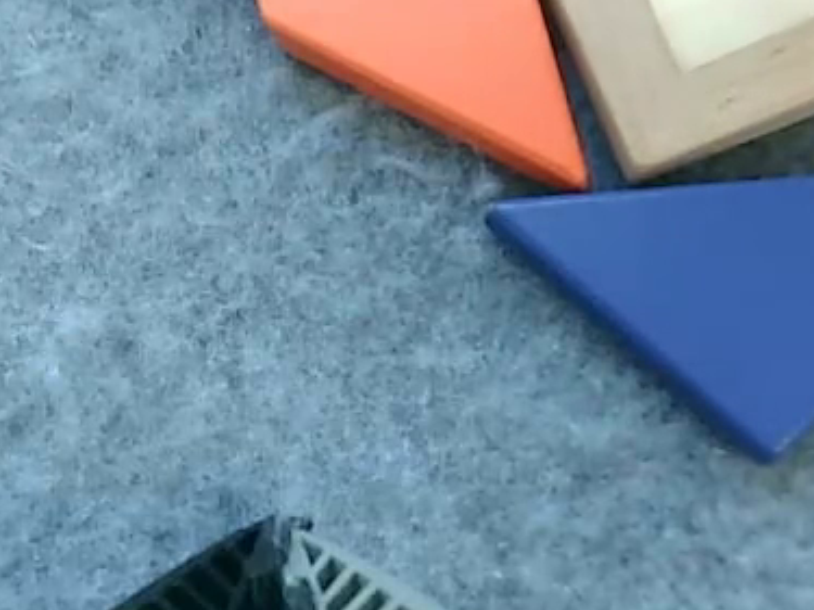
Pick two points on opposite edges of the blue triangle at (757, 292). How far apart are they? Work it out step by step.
Actual span ≈ 3.4 cm
Opposite edges: (750, 182), (770, 459)
Span in the image = √((770 − 750)² + (459 − 182)²) = 278 px
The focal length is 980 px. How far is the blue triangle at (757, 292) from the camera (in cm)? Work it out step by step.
Depth = focal length × actual span ÷ span in the image = 980 × 3.4 ÷ 278 = 12.0 cm
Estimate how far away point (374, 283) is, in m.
0.137
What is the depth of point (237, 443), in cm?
13.9
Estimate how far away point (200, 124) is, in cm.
14.3
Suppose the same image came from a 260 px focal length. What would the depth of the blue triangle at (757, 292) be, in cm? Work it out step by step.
Depth = focal length × actual span ÷ span in the image = 260 × 3.4 ÷ 278 = 3.2 cm
